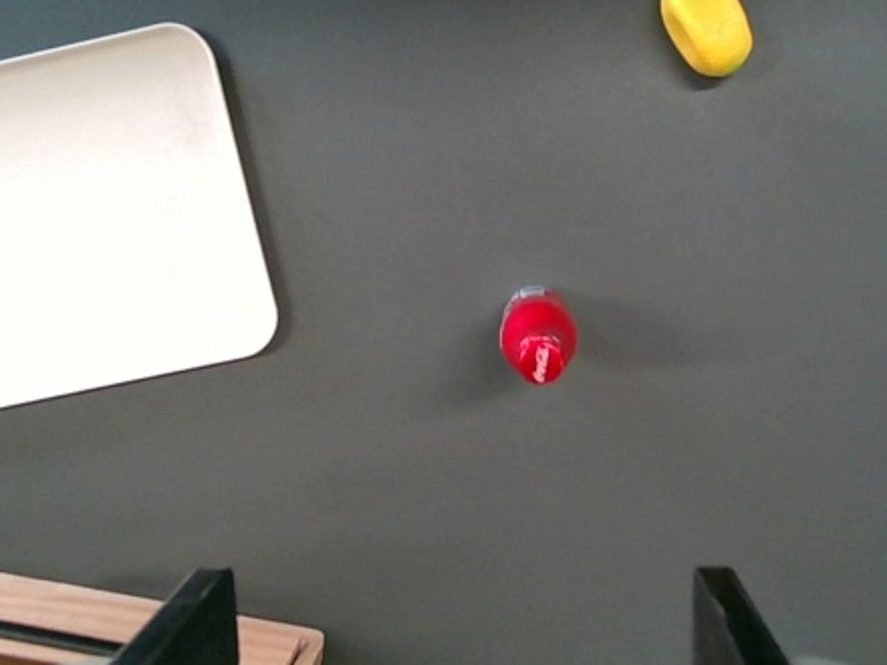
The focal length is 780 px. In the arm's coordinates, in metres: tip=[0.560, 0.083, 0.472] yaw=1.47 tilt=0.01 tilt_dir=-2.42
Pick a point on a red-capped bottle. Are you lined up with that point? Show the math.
Red-capped bottle: at (539, 329)
Spot straight below the gripper: (502, 311)
Gap right in the image: about 0.025 m
Gap up in the image: about 0.008 m (measured parallel to the ground, though from here the point appears below the landing spot)
Image right, in the arm's axes = (cos(yaw), sin(yaw)) = (cos(1.47), sin(1.47)) = (0.101, 0.995)
Image up, in the arm's axes = (-sin(yaw), cos(yaw)) = (-0.995, 0.101)
Move = gap right * image right + gap up * image up = 0.025 * (0.101, 0.995) + 0.008 * (-0.995, 0.101) = (-0.005, 0.026) m
Target = tip + move = (0.560, 0.083) + (-0.005, 0.026) = (0.555, 0.109) m
Distance to move = sqrt((-0.005)^2 + 0.026^2) = 0.026 m
Lined up (within 0.02 m)? 0.026 >= 0.02, so no
